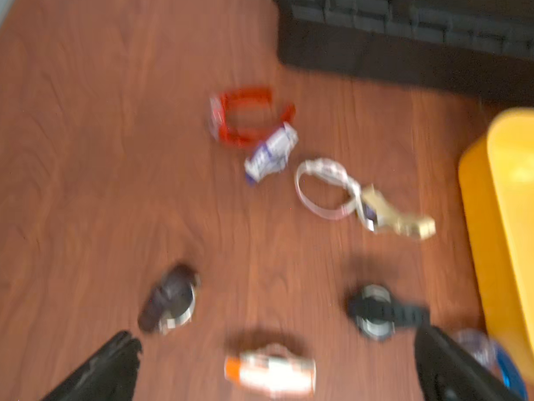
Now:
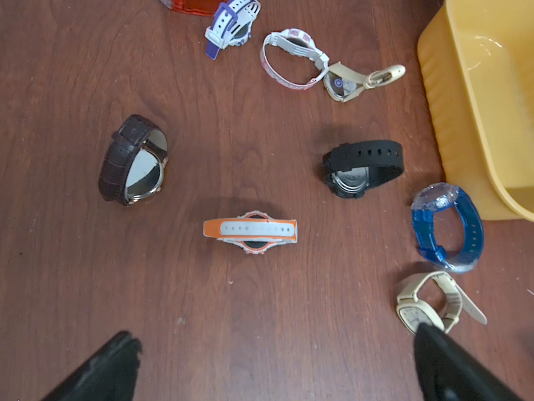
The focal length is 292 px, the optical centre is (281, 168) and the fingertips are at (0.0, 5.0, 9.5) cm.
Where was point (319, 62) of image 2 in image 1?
[352, 191]
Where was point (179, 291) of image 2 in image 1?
out of view
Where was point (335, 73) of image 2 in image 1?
[368, 202]
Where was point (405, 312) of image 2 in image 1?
out of view
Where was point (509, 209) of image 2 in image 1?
out of view
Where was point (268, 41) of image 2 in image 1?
[303, 170]
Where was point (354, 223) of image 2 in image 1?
[378, 367]
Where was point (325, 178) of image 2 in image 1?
[350, 317]
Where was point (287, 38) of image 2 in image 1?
[322, 168]
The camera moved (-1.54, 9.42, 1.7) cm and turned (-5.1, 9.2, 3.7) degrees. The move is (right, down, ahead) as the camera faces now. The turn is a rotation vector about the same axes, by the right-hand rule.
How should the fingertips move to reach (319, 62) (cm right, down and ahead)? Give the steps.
Match in image 1: (352, 191)
Lens distortion: small, but non-square pixels can throw off triangulation
Depth by eye ≈ 30.5 cm
Right of the camera ≈ 4.0 cm
Down from the camera ≈ -10.4 cm
From the fingertips = (right, down, depth) - fingertips = (4.0, -10.4, 30.5) - (0.0, 5.0, 9.5) = (4.0, -15.4, 21.0) cm
Between the fingers? no
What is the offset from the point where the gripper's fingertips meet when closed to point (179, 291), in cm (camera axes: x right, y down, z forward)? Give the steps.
Match in image 1: out of view, so can't triangulate
Depth by eye ≈ 23.4 cm
Right of the camera ≈ -8.2 cm
Down from the camera ≈ 9.2 cm
From the fingertips = (right, down, depth) - fingertips = (-8.2, 9.2, 23.4) - (0.0, 5.0, 9.5) = (-8.2, 4.2, 13.9) cm
Between the fingers? no
